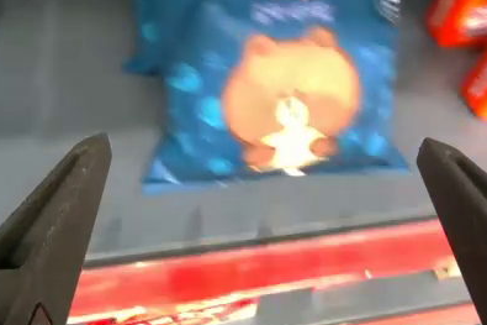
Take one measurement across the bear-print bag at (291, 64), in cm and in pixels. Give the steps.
Real size ≈ 14.5 cm
Edge pixels: (167, 64), (395, 64)
Size in the image = 395 - 167 = 228 px
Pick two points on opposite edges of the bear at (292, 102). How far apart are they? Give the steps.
Real size ≈ 8.7 cm
Edge pixels: (224, 110), (360, 95)
Size in the image = sqrt((360 - 224)^2 + (110 - 95)^2) = 137 px
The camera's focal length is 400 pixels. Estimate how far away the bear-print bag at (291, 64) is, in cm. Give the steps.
Distance = focal length * real size / size in the image = 400 * 14.5 / 228 = 25.4 cm
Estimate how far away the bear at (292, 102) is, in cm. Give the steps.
Distance = focal length * real size / size in the image = 400 * 8.7 / 137 = 25.4 cm
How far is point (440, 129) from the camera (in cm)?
35.3
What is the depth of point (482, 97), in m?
0.347
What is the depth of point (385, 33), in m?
0.246
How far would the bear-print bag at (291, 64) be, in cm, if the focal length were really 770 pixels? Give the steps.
Distance = focal length * real size / size in the image = 770 * 14.5 / 228 = 49.0 cm
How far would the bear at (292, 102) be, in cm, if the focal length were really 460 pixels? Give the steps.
Distance = focal length * real size / size in the image = 460 * 8.7 / 137 = 29.2 cm
